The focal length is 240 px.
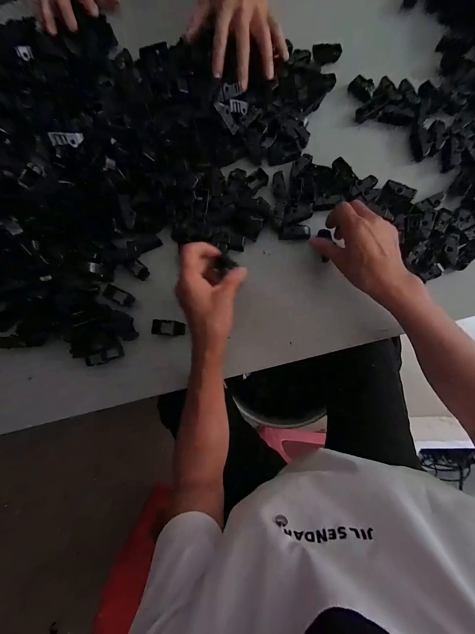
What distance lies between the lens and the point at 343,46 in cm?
39.0

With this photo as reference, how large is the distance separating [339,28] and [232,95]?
0.719ft

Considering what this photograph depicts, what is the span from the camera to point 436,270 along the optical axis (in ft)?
1.10

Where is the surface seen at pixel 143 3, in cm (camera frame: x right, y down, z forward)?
(-16.9, -56.4, 44.1)

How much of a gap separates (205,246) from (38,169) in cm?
23.7

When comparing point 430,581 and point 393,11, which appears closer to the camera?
point 430,581

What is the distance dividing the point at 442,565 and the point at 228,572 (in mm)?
159

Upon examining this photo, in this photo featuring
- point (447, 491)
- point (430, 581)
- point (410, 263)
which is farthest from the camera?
point (410, 263)

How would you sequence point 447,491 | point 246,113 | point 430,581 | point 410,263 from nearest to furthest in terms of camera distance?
point 430,581 < point 447,491 < point 410,263 < point 246,113

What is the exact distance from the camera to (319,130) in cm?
37.6

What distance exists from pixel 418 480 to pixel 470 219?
0.34 meters

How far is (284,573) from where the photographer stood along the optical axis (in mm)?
187

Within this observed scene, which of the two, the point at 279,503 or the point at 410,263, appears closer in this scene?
the point at 279,503

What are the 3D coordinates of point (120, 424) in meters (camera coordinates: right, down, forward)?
(-0.220, 0.203, 0.460)

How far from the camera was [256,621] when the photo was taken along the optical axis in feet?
0.56

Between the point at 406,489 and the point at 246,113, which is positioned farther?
the point at 246,113

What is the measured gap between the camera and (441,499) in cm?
21.2

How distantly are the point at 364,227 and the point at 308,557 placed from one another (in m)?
0.31

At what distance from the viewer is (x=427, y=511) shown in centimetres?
20.5

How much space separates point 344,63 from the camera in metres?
0.39

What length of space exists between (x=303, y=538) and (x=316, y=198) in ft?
1.31

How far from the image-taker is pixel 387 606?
15.5 centimetres

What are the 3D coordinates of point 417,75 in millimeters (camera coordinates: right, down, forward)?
(270, -364, 368)
